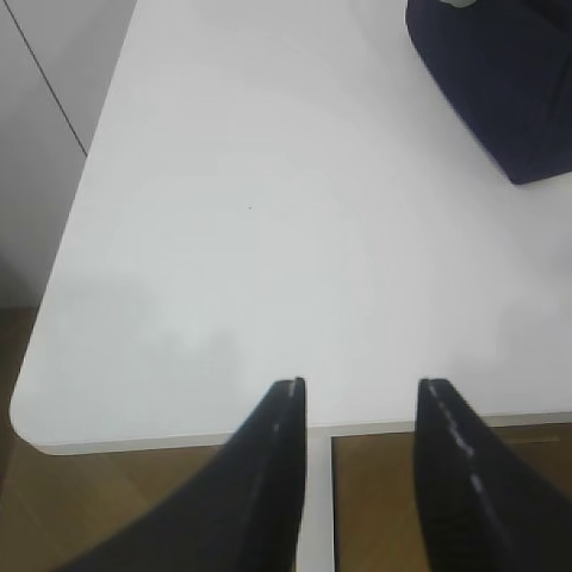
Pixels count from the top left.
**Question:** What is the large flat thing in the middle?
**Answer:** A tabletop

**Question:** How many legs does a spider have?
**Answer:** Eight

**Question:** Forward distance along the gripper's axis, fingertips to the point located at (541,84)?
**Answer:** 28.0 cm

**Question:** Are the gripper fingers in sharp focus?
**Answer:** No, they're blurry

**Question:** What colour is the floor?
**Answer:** Brown

